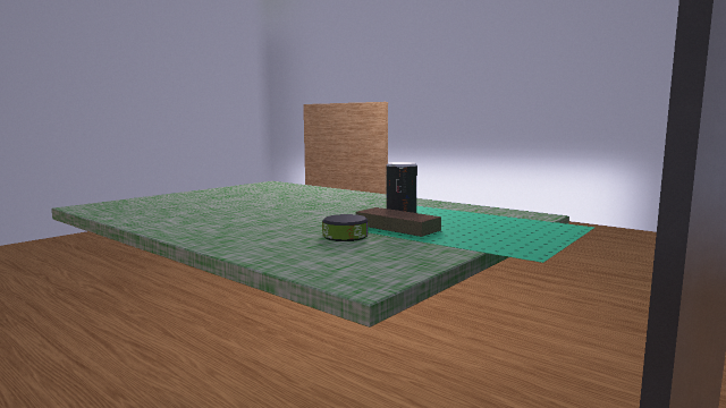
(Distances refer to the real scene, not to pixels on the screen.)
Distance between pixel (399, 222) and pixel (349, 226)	115 mm
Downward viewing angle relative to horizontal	10 degrees
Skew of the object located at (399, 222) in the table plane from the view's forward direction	49 degrees
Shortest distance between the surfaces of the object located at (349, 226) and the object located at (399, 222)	44 mm
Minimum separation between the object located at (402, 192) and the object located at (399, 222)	11 mm
